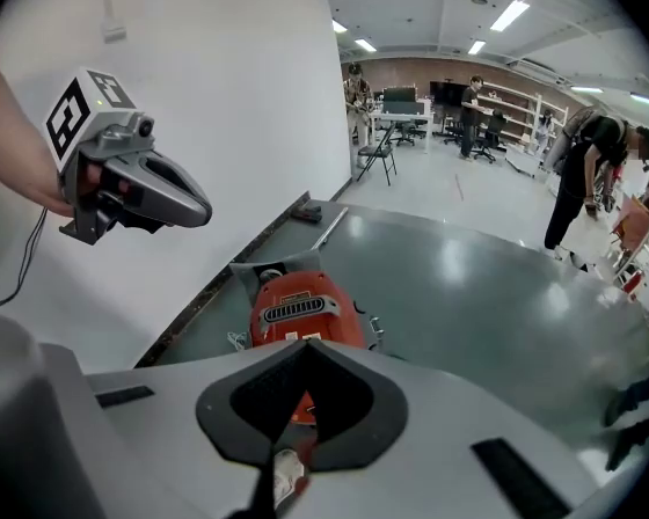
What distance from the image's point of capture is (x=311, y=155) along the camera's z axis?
1377 mm

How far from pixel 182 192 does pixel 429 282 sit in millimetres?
972

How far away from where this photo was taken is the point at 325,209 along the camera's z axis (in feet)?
4.483

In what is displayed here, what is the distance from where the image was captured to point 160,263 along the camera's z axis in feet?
1.983

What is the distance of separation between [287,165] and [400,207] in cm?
128.7

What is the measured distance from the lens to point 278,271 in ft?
1.497

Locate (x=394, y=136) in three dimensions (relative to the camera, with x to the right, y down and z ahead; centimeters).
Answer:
(184.0, -312.8, 376.1)

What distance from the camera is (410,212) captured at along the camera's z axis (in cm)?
173.9

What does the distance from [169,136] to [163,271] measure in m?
0.609

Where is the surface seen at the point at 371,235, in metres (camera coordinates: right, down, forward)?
(0.301, -0.151, 1.098)

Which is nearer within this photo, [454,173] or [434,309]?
[434,309]

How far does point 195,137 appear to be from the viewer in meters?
0.570

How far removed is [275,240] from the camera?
117.6 cm

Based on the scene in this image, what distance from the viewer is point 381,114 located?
285.2cm

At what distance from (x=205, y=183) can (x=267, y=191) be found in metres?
0.436

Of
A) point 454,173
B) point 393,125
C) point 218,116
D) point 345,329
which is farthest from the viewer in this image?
point 454,173

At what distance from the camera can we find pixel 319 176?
1.578 metres

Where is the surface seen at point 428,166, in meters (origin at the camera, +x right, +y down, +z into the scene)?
(1.842, -1.613, 2.618)

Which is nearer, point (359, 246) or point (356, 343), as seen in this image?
point (356, 343)

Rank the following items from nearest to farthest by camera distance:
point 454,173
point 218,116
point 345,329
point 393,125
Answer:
point 345,329 → point 218,116 → point 393,125 → point 454,173

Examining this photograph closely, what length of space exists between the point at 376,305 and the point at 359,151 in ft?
6.899

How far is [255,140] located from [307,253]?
864 mm

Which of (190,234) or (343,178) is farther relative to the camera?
(343,178)
